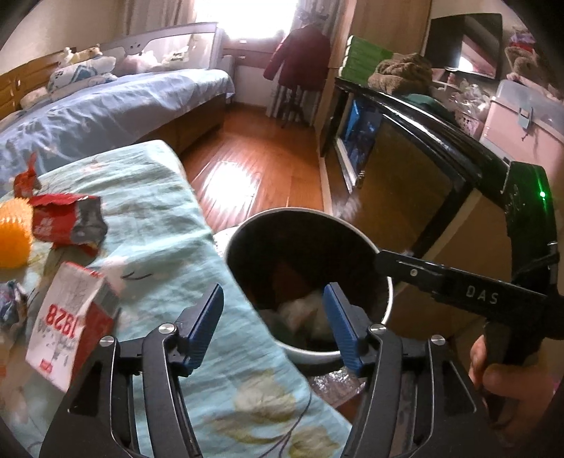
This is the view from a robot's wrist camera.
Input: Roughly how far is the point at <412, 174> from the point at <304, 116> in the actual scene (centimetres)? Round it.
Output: Roughly 215 cm.
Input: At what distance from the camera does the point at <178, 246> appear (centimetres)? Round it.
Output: Roughly 17 cm.
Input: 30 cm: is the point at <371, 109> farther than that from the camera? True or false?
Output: True.
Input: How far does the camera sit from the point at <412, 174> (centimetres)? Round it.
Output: Roughly 33 cm.
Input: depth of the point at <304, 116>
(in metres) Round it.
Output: Roughly 2.14 m.
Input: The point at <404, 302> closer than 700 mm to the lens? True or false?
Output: True.
